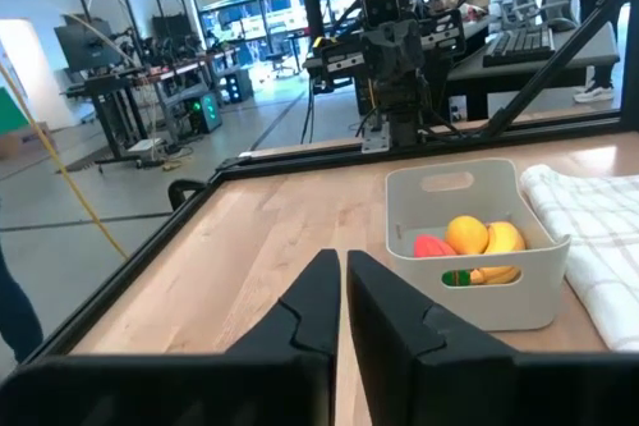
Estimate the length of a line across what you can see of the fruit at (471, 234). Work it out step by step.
Real span ≈ 3.9 cm
Opposite edges: (446, 234), (487, 234)
Apparent span = 487 - 446 = 41 px
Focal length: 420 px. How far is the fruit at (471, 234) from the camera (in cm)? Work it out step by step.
Depth = focal length · real span / apparent span = 420 · 3.9 / 41 = 40.0 cm
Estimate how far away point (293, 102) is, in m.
4.92
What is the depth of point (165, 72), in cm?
436.5
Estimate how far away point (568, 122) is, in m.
0.70
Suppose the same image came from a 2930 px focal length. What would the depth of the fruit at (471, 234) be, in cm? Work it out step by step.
Depth = focal length · real span / apparent span = 2930 · 3.9 / 41 = 278.7 cm
